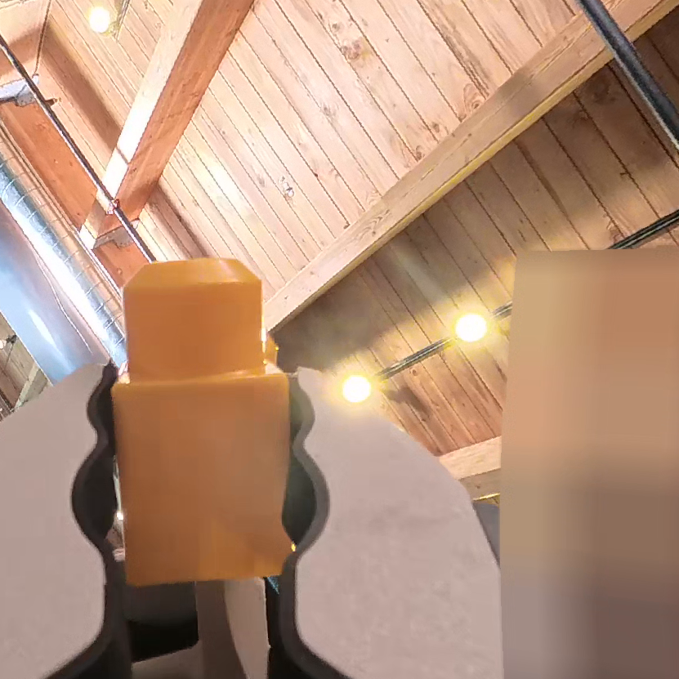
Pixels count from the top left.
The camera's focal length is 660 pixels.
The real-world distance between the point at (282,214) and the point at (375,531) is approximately 3.74 metres.
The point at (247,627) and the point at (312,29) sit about 3.32 metres from each other.
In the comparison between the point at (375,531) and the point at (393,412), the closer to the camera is the point at (375,531).
